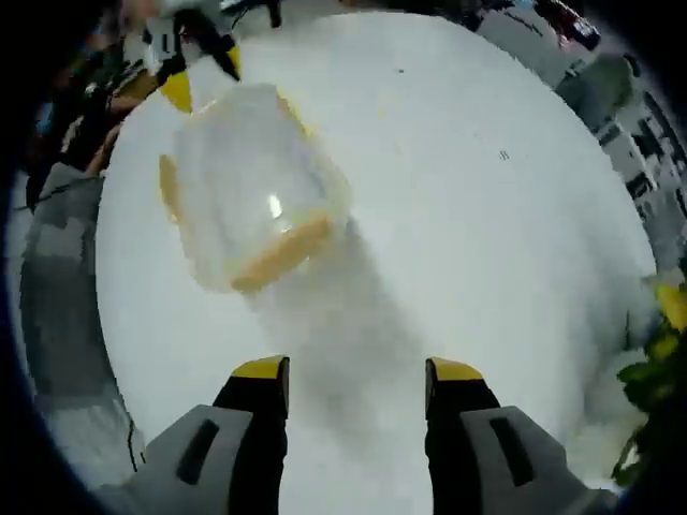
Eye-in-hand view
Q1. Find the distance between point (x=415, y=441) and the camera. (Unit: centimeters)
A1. It's 14.4 cm away.

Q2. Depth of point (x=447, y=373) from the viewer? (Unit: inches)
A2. That's 3.4 in.

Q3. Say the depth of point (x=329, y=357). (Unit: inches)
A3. Maybe 6.6 in.

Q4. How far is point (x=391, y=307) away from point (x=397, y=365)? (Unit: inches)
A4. 1.9 in or so.

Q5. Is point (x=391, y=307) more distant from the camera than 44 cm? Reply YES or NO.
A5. NO

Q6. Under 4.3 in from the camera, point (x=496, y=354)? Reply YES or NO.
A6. NO

